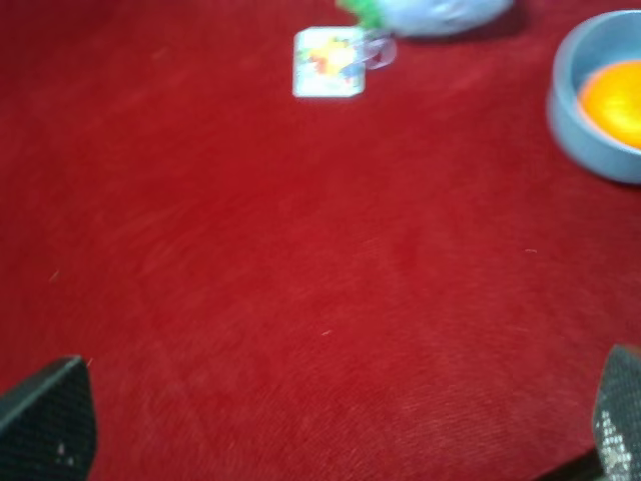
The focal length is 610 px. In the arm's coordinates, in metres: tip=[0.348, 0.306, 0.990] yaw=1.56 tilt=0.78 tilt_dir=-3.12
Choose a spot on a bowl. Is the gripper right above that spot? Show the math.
Bowl: pixel (573, 124)
Going straight down, the gripper lands at: (347, 452)
Gap right in the image ≈ 0.156 m
Gap up in the image ≈ 0.206 m
Image right, in the arm's axes = (cos(yaw), sin(yaw)) = (cos(1.56), sin(1.56)) = (0.011, 1.000)
Image up, in the arm's axes = (-sin(yaw), cos(yaw)) = (-1.000, 0.011)
Move = gap right × image right + gap up × image up = 0.156 × (0.011, 1.000) + 0.206 × (-1.000, 0.011) = (-0.204, 0.158) m
Target = tip + move = (0.348, 0.306) + (-0.204, 0.158) = (0.144, 0.464) m
Distance to move = √((-0.204)² + 0.158²) = 0.258 m
Lined up (within 0.02 m)? 0.258 ≥ 0.02, so no
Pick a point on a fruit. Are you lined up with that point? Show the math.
Fruit: pixel (613, 103)
Going straight down, the gripper lands at: (347, 452)
Gap right in the image ≈ 0.176 m
Gap up in the image ≈ 0.209 m
Image right, in the arm's axes = (cos(yaw), sin(yaw)) = (cos(1.56), sin(1.56)) = (0.011, 1.000)
Image up, in the arm's axes = (-sin(yaw), cos(yaw)) = (-1.000, 0.011)
Move = gap right × image right + gap up × image up = 0.176 × (0.011, 1.000) + 0.209 × (-1.000, 0.011) = (-0.207, 0.178) m
Target = tip + move = (0.348, 0.306) + (-0.207, 0.178) = (0.141, 0.484) m
Distance to move = √((-0.207)² + 0.178²) = 0.273 m
Lined up (within 0.02 m)? 0.273 ≥ 0.02, so no
